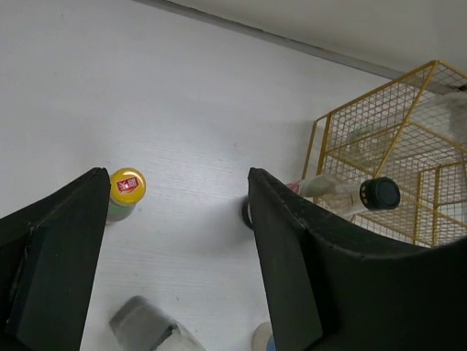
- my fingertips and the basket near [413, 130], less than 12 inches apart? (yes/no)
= no
